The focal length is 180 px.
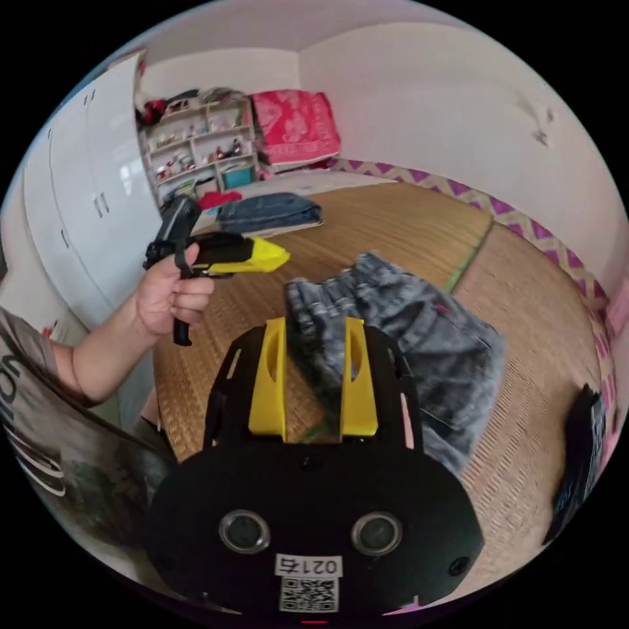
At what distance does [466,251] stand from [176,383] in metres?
1.027

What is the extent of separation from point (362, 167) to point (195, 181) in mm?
2286

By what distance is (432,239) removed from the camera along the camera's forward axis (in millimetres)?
642

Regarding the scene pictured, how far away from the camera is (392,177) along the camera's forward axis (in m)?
1.785

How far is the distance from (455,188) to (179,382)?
245.7 centimetres

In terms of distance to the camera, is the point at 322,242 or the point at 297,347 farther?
the point at 322,242

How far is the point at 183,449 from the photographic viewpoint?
0.215 m

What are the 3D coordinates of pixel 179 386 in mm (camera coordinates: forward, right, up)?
(292, -267, -129)

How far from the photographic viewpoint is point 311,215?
0.671 meters

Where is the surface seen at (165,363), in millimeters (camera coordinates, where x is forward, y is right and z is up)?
(323, -333, -97)

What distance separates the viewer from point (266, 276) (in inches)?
19.29

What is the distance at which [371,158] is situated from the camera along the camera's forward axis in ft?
6.009

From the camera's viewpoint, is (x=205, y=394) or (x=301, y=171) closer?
(x=205, y=394)

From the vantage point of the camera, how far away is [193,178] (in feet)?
5.660

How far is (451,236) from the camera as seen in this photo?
67.4 cm

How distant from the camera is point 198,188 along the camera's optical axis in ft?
5.815

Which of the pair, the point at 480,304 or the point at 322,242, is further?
the point at 322,242

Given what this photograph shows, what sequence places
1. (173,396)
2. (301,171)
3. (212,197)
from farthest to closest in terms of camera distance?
1. (301,171)
2. (212,197)
3. (173,396)

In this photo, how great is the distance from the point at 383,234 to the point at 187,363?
0.753 meters

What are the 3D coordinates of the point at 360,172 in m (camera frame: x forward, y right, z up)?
(2.068, 0.608, 2.044)

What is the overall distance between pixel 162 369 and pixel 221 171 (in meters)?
2.833

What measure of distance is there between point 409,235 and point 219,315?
73.4 centimetres

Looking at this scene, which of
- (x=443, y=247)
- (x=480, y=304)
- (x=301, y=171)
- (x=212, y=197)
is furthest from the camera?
(x=301, y=171)
